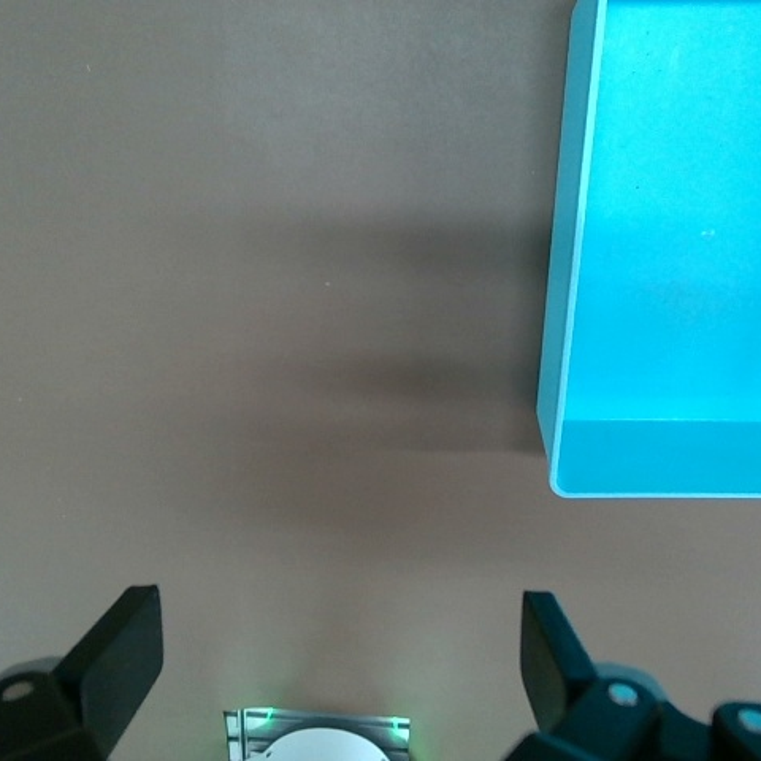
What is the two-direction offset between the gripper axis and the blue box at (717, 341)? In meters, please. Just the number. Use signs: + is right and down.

(0.272, -0.055)

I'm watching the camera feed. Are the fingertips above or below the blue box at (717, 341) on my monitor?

below

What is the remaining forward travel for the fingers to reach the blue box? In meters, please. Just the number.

0.319

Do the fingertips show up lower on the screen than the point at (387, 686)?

no

